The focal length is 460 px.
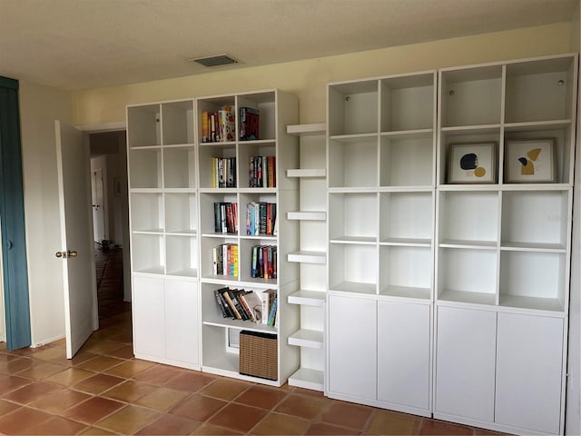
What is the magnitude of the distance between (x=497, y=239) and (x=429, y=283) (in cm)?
61

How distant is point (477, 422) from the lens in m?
2.85

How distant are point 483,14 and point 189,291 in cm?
288

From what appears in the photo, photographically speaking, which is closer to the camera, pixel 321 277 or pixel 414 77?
pixel 414 77

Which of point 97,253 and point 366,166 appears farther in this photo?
point 97,253

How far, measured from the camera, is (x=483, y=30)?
2943 mm

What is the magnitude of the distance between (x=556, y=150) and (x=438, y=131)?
2.39 ft

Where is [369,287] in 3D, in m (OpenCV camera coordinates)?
(0.57, 0.50, 3.31)

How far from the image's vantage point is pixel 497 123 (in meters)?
2.81

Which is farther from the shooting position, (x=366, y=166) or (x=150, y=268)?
(x=150, y=268)

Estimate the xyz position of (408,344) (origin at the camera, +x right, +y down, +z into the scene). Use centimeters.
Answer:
(78, 84, 303)

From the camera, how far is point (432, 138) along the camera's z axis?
311 centimetres

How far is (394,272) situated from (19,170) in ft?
11.3

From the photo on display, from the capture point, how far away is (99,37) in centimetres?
302

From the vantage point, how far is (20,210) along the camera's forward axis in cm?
420

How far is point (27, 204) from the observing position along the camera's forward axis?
426cm

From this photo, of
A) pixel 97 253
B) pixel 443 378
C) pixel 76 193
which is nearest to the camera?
pixel 443 378

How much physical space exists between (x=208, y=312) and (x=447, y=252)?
195 cm

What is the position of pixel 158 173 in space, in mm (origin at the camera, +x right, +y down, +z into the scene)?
(-1228, -409, 4258)

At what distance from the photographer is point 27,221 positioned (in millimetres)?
4258

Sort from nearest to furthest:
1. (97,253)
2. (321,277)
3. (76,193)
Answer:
(321,277) → (76,193) → (97,253)

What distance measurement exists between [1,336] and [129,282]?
6.03 feet

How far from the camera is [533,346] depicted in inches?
106
